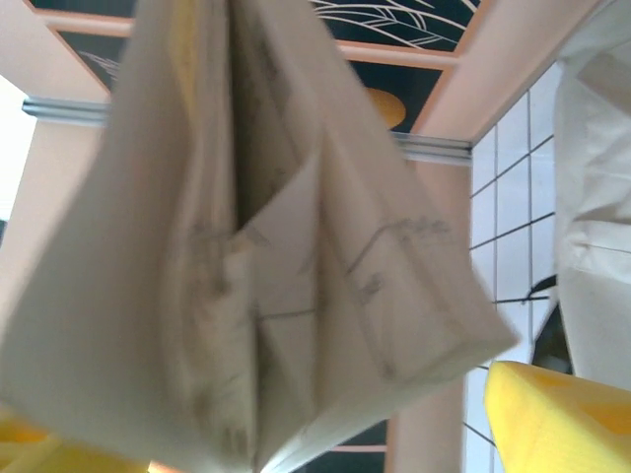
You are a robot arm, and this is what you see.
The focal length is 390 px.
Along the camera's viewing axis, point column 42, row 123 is 836 millimeters out.
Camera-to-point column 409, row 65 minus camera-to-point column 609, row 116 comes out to 283 millimeters.
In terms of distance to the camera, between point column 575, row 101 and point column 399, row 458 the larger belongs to point column 399, row 458.
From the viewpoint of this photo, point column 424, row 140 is 805 millimeters away.
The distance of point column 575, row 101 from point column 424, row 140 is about 470 millimeters.
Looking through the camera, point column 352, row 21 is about 519 millimeters away.
